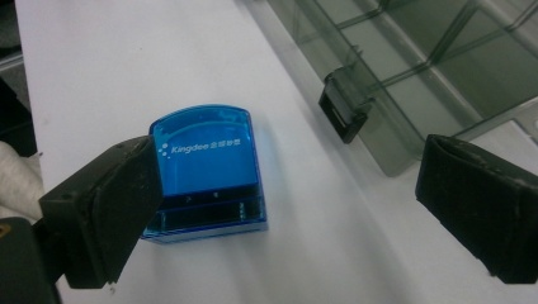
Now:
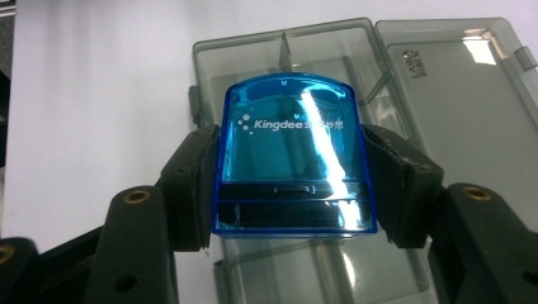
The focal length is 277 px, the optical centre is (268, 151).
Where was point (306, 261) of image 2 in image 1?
[421, 87]
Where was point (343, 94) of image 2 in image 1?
moved
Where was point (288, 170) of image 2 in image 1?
moved
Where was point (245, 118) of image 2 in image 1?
moved
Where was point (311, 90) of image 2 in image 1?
moved
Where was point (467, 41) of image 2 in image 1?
out of view
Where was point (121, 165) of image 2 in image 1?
[165, 50]
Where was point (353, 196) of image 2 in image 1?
moved
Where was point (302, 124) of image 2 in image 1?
moved
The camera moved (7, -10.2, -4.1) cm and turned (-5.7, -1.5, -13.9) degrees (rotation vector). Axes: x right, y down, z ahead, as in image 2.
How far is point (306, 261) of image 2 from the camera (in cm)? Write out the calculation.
Same point in image 1: (421, 87)
Lens distortion: small
Corrected for the turn = (421, 87) rotated by (5.7, 1.5, 13.9) degrees = (449, 98)
Shift in y = 98 − 261 = -163 px
Pixels from centre = 98 − 151 = -53 px
Depth = (focal length × move down − pixels from centre × move ahead) ÷ shift = (277 × (-10.2) − (-53) × (-4.1)) ÷ (-163) = (-2825.4 − 217.3) ÷ (-163) = -3042.7 ÷ (-163) = 18.7 cm
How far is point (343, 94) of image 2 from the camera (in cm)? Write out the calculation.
Same point in image 1: it moved, so can't triangulate
Depth ≈ 9.8 cm
